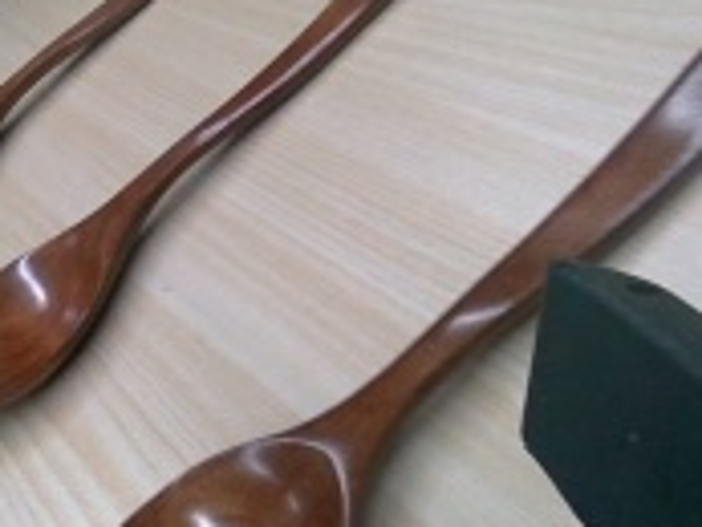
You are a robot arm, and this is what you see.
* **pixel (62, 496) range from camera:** 189 mm
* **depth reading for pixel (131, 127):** 260 mm
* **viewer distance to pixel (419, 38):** 236 mm
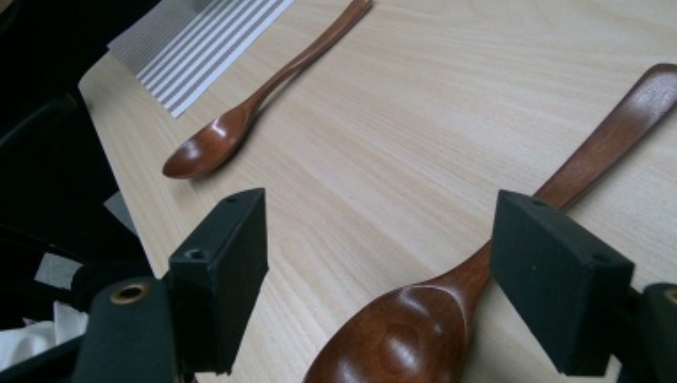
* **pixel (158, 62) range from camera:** 407 mm
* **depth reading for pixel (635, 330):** 60 mm
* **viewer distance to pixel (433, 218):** 161 mm
